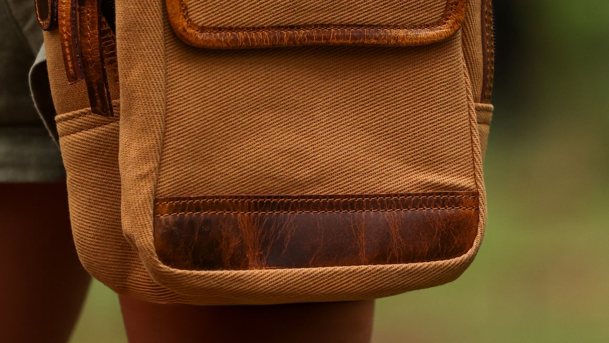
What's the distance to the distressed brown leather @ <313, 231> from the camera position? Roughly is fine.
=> 77 centimeters
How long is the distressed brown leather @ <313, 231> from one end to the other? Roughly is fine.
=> 16 centimeters
